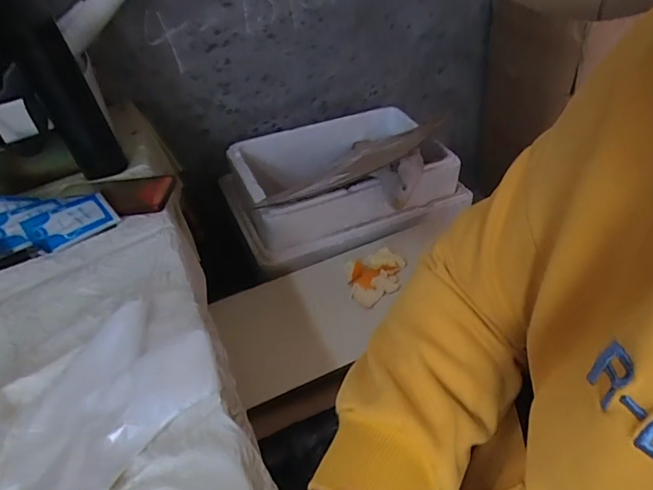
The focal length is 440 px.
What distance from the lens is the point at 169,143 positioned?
0.928 metres

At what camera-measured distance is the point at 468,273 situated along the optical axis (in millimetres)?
305

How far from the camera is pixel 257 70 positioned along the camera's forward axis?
0.929 meters

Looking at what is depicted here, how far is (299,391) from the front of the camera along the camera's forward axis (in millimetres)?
642

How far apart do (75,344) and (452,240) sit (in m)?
0.374

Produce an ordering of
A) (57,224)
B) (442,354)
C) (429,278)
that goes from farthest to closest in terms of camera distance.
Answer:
(57,224) → (429,278) → (442,354)

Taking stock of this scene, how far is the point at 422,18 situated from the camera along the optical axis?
1000 mm

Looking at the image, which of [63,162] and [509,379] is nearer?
[509,379]

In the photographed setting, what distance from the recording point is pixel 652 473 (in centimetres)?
15.5

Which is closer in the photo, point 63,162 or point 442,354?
point 442,354

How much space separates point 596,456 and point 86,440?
0.371m

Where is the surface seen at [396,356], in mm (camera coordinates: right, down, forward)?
(49, 77, 305)

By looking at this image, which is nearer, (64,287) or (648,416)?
(648,416)

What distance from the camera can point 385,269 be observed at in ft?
2.544

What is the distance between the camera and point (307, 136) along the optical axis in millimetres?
1012

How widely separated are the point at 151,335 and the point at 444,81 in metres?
0.965

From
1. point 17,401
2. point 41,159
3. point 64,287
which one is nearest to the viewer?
point 17,401

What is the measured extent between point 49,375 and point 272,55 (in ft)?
2.374

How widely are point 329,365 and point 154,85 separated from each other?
1.988ft

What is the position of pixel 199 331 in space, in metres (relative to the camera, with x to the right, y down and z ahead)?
(-0.119, 0.082, 0.434)

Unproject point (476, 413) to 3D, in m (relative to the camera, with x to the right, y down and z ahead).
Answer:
(0.104, 0.117, 0.300)

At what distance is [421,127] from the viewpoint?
3.129 feet

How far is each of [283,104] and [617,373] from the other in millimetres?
947
